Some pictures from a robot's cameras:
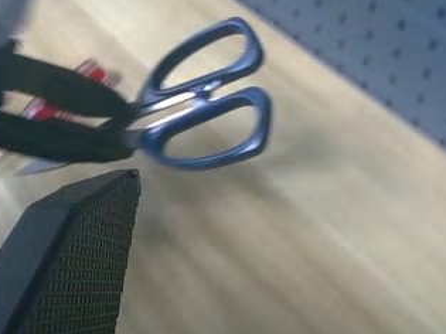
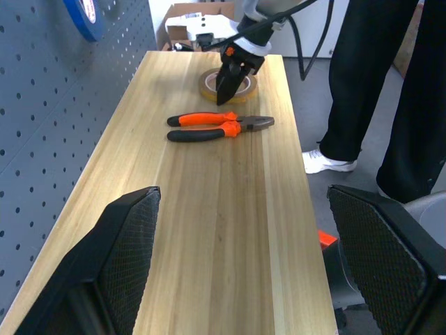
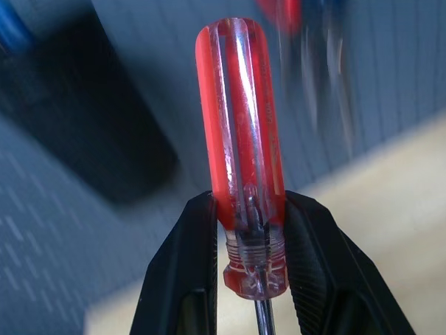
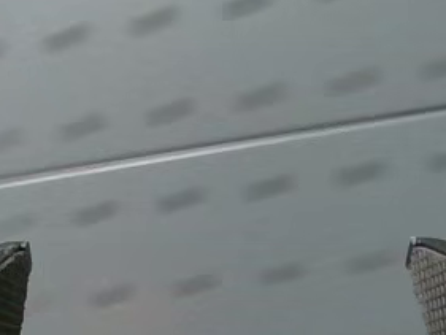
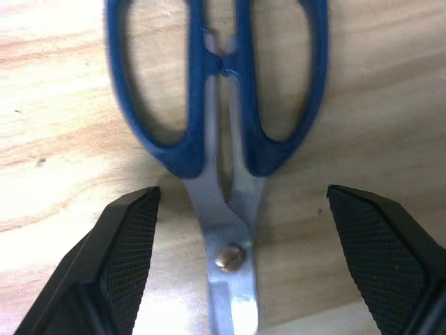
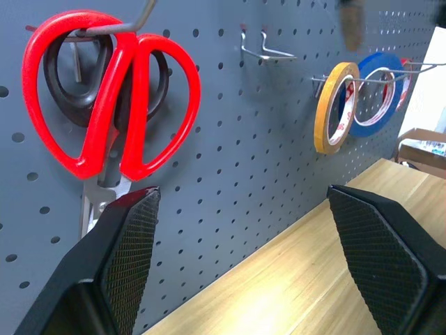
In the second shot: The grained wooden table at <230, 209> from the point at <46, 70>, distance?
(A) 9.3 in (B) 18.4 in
(A)
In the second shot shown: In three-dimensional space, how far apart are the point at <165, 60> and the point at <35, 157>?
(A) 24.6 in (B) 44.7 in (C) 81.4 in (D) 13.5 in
(D)
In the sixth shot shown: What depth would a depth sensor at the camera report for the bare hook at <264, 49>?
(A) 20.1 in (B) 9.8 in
(B)
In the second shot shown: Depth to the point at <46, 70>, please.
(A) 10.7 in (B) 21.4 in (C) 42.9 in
(A)
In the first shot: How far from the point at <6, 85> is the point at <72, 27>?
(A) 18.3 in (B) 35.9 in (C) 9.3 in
(C)
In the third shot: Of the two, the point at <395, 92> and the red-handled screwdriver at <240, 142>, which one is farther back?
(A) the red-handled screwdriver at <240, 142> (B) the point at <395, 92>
(B)
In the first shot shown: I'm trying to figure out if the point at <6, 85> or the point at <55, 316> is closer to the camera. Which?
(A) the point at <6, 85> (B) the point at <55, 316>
(B)
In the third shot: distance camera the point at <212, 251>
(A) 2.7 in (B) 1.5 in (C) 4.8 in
(A)
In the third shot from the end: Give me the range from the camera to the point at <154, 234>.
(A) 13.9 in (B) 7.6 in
(B)
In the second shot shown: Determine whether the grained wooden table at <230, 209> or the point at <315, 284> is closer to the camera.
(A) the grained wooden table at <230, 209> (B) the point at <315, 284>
(B)
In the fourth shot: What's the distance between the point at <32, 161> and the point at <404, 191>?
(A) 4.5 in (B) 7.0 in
(A)
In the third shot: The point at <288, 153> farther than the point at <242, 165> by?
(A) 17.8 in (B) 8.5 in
(B)
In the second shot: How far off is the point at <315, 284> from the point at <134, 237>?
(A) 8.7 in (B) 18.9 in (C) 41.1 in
(A)
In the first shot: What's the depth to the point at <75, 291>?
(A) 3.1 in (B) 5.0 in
(A)
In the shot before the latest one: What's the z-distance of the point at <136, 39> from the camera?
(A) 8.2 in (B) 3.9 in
(B)
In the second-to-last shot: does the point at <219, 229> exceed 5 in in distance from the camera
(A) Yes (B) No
(B)
